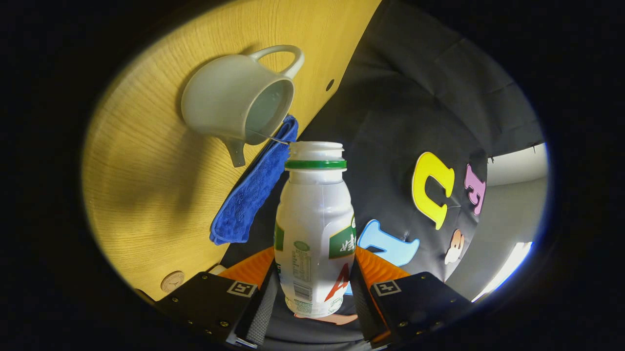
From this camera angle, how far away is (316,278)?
0.264ft

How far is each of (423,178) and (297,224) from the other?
587mm

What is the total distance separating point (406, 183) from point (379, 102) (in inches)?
14.14

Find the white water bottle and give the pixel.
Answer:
(315, 229)

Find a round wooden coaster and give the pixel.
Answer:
[172,281]

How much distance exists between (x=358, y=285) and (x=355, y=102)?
0.60 meters

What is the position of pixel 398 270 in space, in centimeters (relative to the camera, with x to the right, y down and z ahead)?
(5.9, 7.3, 7.9)

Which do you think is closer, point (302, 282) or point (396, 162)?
point (302, 282)

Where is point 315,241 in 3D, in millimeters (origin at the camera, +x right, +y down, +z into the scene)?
(1, 37, 77)

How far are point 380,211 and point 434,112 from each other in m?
0.60

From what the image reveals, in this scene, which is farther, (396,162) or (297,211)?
(396,162)

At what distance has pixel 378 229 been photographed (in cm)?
43.4

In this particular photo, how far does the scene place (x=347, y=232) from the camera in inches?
3.30

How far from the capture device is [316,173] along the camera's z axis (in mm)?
81

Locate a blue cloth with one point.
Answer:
(254,190)

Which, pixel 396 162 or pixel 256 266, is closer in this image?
pixel 256 266

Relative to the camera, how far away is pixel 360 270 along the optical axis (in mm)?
88

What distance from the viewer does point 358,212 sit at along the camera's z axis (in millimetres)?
442

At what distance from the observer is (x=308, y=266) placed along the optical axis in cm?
8.0

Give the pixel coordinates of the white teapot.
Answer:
(234, 100)

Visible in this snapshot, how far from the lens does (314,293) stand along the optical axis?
0.08 metres
